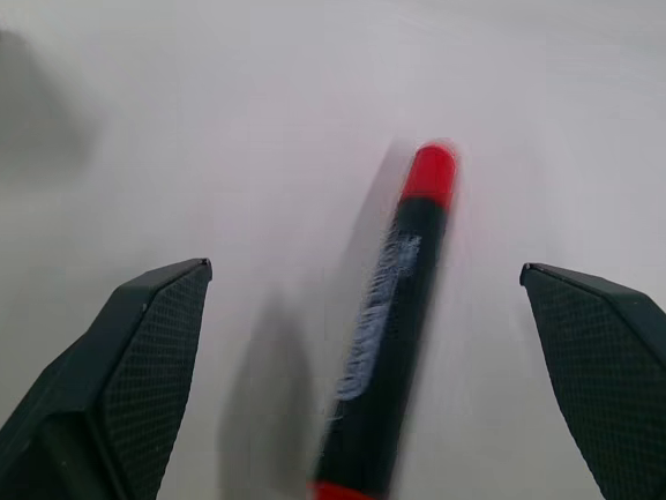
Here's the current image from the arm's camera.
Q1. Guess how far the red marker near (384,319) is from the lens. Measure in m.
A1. 0.113 m, roughly.

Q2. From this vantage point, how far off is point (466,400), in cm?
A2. 11.4 cm from the camera.

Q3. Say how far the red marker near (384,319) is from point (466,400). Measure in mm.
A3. approx 29 mm

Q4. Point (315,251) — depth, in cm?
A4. About 13.7 cm.

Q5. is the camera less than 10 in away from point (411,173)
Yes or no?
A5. yes

